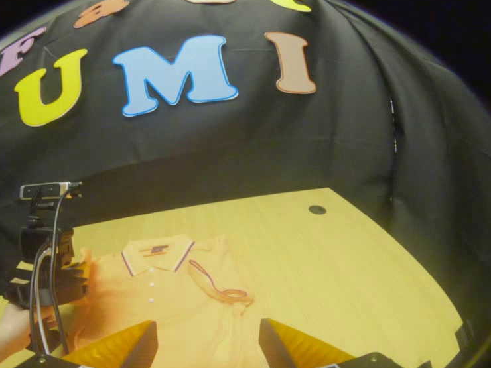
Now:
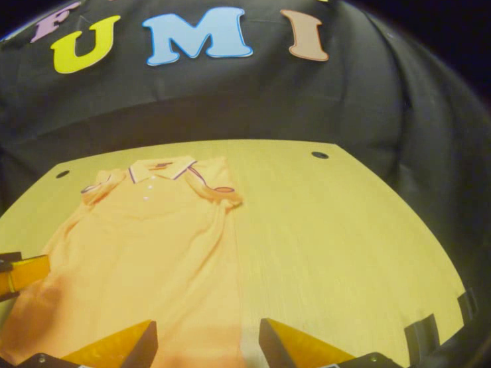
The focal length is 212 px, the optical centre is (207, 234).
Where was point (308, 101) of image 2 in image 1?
[299, 146]
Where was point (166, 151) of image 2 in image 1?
[158, 224]
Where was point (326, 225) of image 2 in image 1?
[338, 310]
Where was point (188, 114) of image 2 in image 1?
[174, 175]
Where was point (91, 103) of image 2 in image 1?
[67, 165]
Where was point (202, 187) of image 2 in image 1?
[209, 288]
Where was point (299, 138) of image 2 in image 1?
[292, 188]
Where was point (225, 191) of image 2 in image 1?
[237, 296]
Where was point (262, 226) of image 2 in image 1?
hidden
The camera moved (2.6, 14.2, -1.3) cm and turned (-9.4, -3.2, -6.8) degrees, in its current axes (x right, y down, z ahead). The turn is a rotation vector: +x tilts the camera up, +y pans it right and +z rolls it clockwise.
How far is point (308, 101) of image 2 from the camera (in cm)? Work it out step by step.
Match in image 1: (299, 146)
Lens distortion: too large to triangulate
Depth by eye ≈ 52.4 cm
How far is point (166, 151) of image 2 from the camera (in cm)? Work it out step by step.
Match in image 1: (158, 224)
Lens distortion: too large to triangulate
Depth by eye ≈ 61.1 cm
